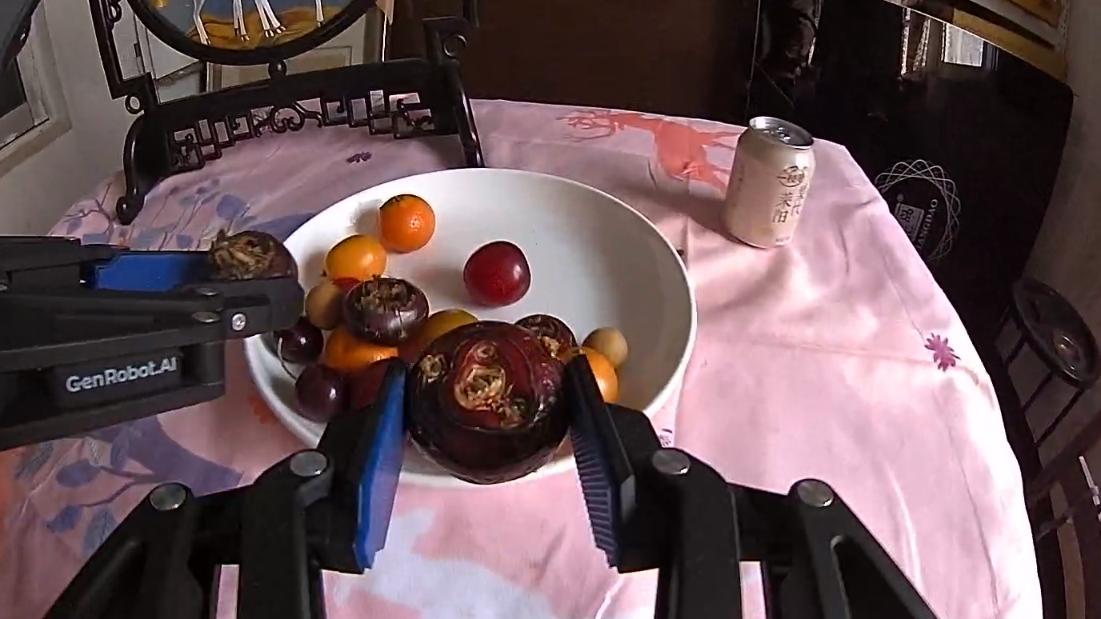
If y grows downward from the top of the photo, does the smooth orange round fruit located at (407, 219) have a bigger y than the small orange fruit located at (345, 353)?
no
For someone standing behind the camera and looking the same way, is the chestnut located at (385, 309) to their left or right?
left
